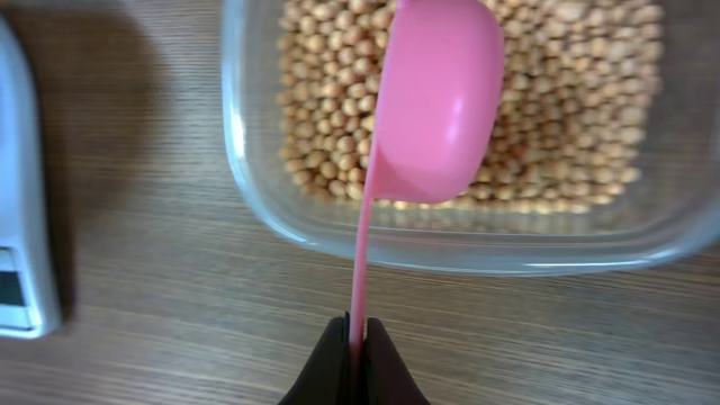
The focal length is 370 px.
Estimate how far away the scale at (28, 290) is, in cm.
22.7
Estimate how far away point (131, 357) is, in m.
0.229
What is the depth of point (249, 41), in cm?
12.4
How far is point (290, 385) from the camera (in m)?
0.210
